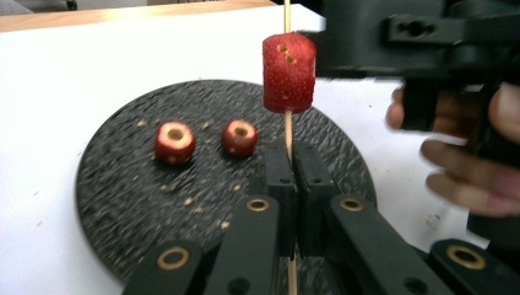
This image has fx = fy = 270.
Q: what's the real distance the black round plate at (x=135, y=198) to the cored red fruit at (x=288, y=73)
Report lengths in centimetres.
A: 13.2 cm
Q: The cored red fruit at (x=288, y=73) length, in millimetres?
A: 25 mm
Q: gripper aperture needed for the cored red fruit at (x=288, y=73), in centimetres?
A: 1.7 cm
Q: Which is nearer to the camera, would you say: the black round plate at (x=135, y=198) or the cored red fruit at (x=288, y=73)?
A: The cored red fruit
